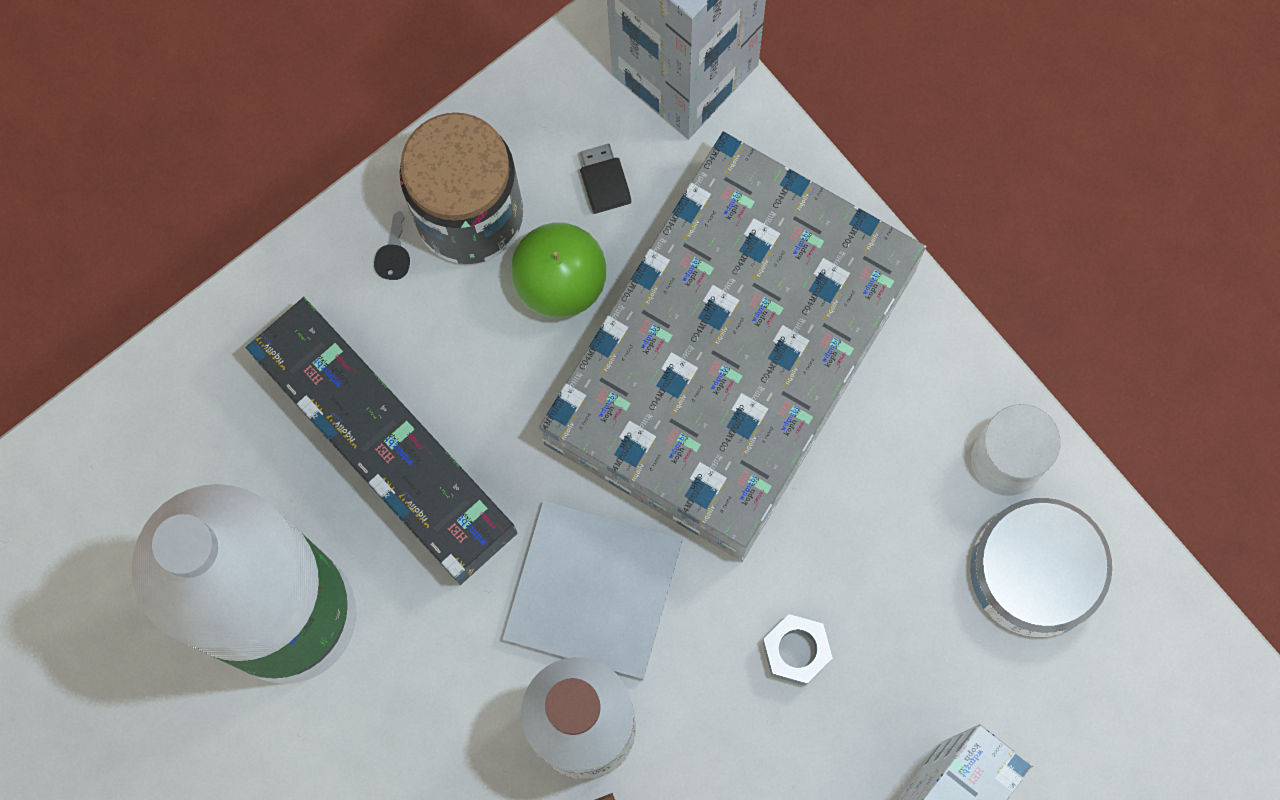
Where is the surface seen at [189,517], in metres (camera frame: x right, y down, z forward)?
(-0.226, 0.059, 1.095)

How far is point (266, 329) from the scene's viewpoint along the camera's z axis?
1395 millimetres

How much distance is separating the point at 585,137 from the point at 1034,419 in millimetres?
355

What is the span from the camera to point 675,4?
1.252 m

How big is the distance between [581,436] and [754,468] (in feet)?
0.357

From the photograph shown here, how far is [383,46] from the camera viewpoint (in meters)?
2.363

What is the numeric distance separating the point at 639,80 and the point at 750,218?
12.7cm

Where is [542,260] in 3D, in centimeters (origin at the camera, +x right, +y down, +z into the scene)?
(-6.2, -8.8, 138.5)

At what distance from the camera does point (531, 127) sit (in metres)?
1.462

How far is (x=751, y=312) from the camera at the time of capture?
137.0 cm

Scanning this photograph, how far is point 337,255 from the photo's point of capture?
1.445m

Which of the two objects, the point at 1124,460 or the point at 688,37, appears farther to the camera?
the point at 1124,460

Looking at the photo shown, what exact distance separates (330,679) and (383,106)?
3.555 feet

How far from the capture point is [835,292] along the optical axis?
54.02 inches

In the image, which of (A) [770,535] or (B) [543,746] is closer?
(B) [543,746]

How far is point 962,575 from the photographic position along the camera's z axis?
1.396 metres
